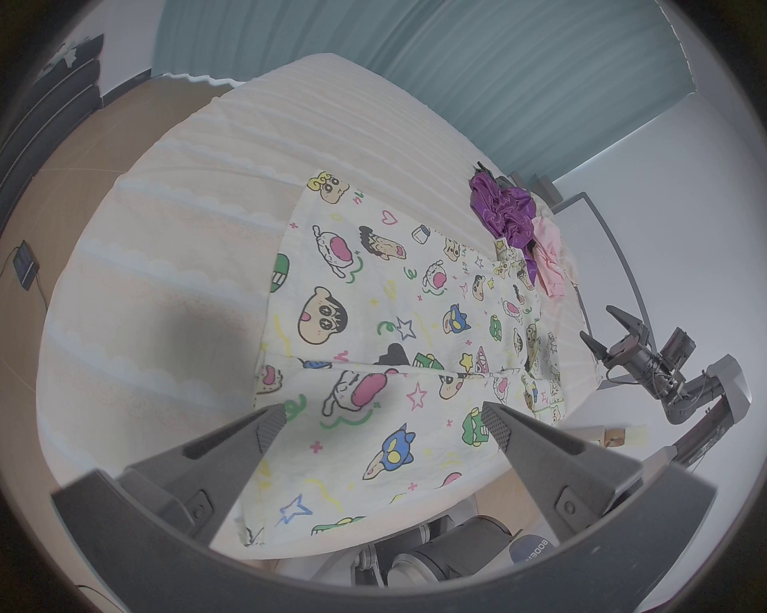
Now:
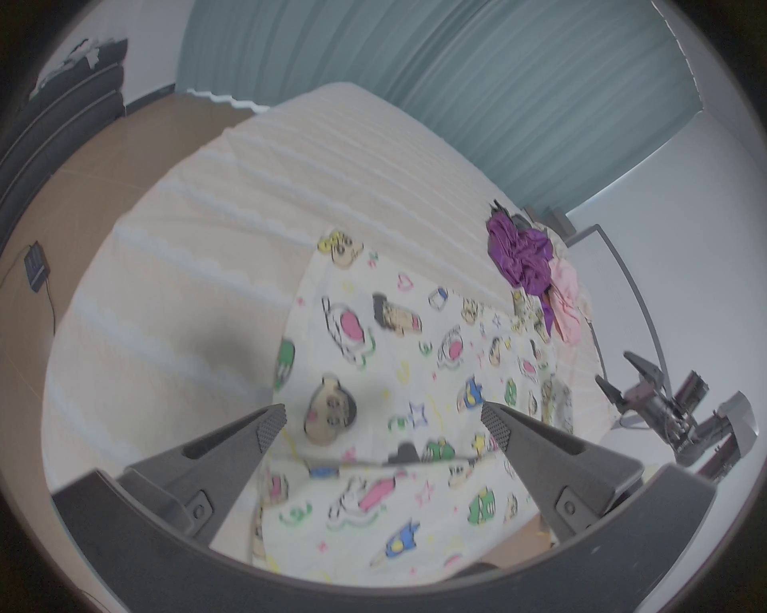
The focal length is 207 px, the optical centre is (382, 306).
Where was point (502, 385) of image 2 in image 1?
[486, 317]
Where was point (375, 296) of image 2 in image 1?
[362, 227]
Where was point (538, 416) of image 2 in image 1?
[524, 355]
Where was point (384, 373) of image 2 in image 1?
[372, 288]
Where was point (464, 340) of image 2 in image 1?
[447, 273]
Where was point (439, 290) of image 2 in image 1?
[421, 227]
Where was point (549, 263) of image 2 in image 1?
[532, 221]
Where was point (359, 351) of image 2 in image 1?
[348, 269]
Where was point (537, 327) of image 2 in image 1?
[520, 275]
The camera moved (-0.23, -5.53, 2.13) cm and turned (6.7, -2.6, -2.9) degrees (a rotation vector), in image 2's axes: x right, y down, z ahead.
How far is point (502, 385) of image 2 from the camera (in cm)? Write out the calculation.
Same point in image 1: (486, 317)
Lens distortion: too large to triangulate
Depth ≈ 27.3 cm
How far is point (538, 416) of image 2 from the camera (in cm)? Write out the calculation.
Same point in image 1: (524, 355)
Lens distortion: too large to triangulate
Depth ≈ 28.1 cm
